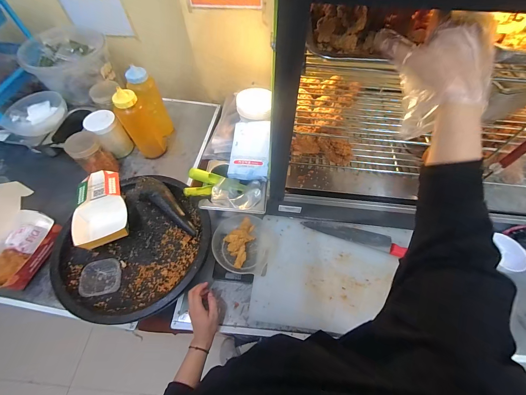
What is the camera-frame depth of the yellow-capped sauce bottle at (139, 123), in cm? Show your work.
Opposite edges: (117, 88), (161, 156)
Physical size parallel to the image plane ~ 24.6 cm
Apparent size = sqrt((161 - 117)**2 + (156 - 88)**2) = 81 px
Focal length ~ 240 px
Distance = focal length * physical size / apparent size = 240 * 24.6 / 81 = 72.9 cm
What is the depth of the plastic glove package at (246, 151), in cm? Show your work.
Opposite edges: (248, 121), (248, 180)
Physical size parallel to the image plane ~ 17.4 cm
Apparent size = 180 - 121 = 59 px
Distance = focal length * physical size / apparent size = 240 * 17.4 / 59 = 70.8 cm
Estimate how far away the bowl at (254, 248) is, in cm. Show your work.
Opposite edges: (211, 245), (274, 245)
Physical size parallel to the image plane ~ 16.6 cm
Apparent size = 274 - 211 = 63 px
Distance = focal length * physical size / apparent size = 240 * 16.6 / 63 = 63.2 cm
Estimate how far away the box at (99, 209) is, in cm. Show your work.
Opposite edges: (99, 170), (99, 246)
Physical size parallel to the image plane ~ 19.4 cm
Apparent size = 246 - 170 = 76 px
Distance = focal length * physical size / apparent size = 240 * 19.4 / 76 = 61.3 cm
